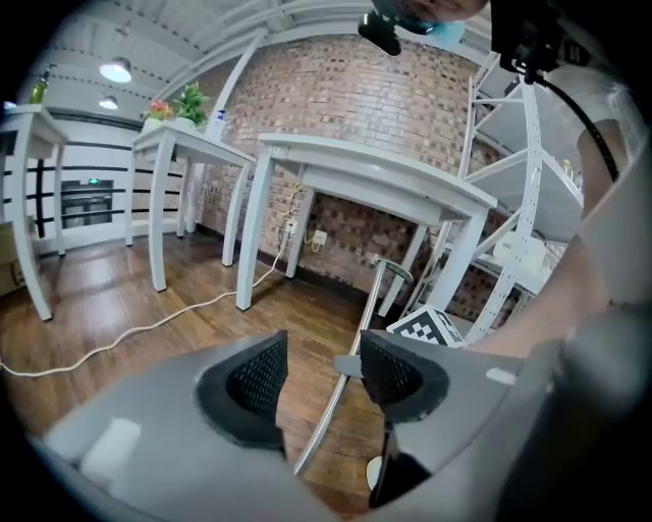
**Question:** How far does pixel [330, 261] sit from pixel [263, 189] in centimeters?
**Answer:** 69.1 centimetres.

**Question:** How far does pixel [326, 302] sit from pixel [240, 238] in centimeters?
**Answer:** 94.5 centimetres.

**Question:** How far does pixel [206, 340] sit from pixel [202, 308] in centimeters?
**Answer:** 18.8 centimetres.

